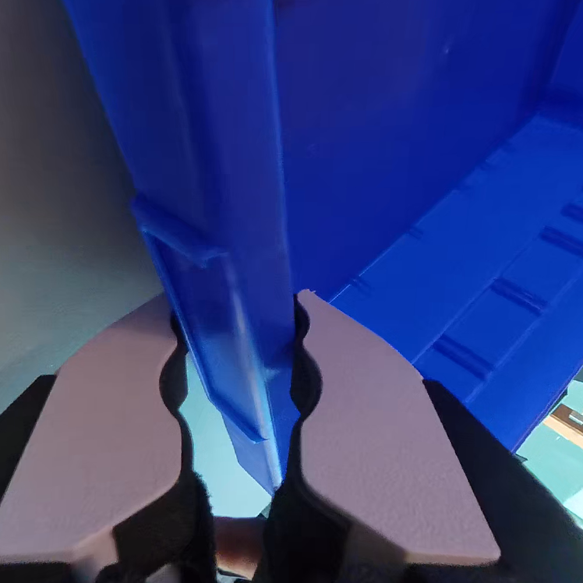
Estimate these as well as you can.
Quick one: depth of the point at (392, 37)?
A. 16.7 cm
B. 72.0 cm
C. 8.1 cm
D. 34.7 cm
A
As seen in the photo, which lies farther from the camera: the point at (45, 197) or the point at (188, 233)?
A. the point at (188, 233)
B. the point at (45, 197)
B
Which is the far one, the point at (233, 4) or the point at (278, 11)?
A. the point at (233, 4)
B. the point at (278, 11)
B
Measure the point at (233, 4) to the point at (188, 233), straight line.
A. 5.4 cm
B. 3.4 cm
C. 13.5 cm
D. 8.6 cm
B
